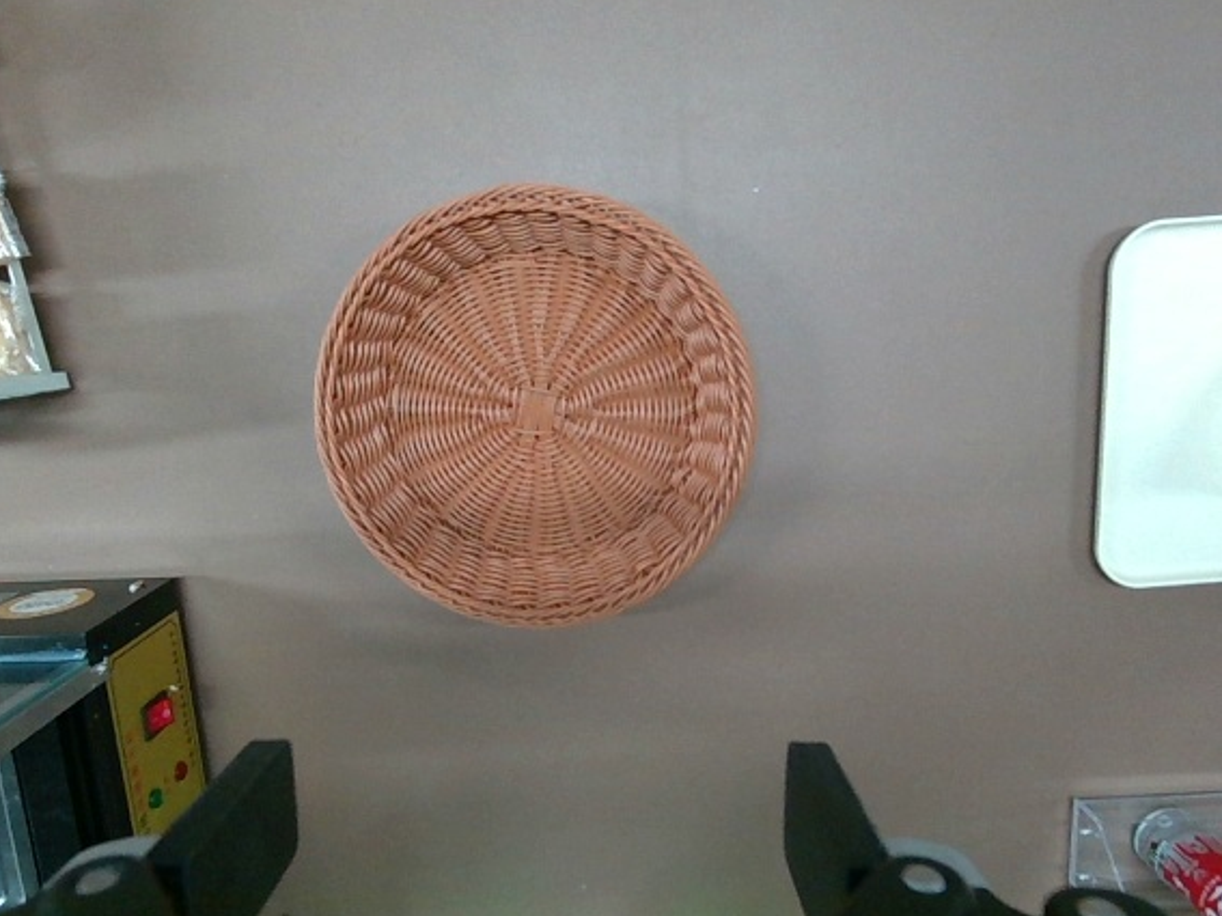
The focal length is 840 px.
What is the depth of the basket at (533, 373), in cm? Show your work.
True size: about 29.0 cm
Edges: (535, 186), (535, 626)
Size in pixels = 626 - 186 = 440 px
Depth = focal length * true size / size in pixels = 840 * 29.0 / 440 = 55.4 cm
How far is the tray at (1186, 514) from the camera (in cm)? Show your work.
True size: about 26.5 cm
Edges: (1193, 218), (1193, 583)
Size in pixels = 583 - 218 = 365 px
Depth = focal length * true size / size in pixels = 840 * 26.5 / 365 = 61.0 cm
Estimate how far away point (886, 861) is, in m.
0.111
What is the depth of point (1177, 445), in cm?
60.4
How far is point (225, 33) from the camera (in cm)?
55.5
